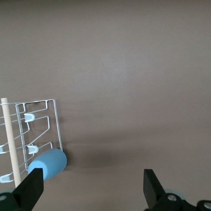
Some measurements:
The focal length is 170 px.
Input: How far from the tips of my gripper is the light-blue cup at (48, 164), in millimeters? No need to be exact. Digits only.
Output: 310
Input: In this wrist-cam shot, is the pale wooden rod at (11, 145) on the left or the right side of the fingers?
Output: left
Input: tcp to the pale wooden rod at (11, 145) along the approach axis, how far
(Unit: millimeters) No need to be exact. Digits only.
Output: 234
